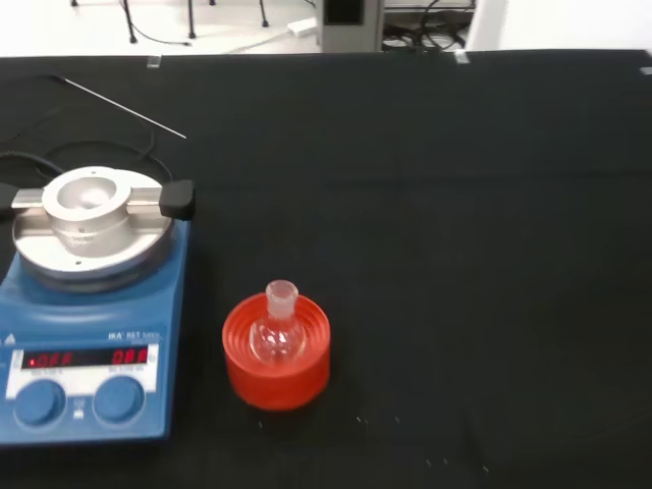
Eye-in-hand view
- Give me the range from the camera to the hotplate at (x=91, y=316).
- Approximately 53.7 centimeters.
- The spot at (x=564, y=293) closer than 89 centimeters to the lens? Return a boolean.
- true
- Can you measure the spot at (x=328, y=341) to the hotplate at (x=91, y=316)?
- That's roughly 20.5 centimeters.
- From the camera, how far is the spot at (x=43, y=356)?
- Depth: 52.2 centimeters.
- Between the spot at (x=84, y=37) and the spot at (x=317, y=161), which is at greater depth?
- The spot at (x=84, y=37) is the farther one.
- which one is more distant the spot at (x=328, y=341) or the spot at (x=424, y=269)
- The more distant is the spot at (x=424, y=269).
- Calculate the distance from the spot at (x=424, y=269) to the spot at (x=317, y=161).
- Around 22.8 centimeters.
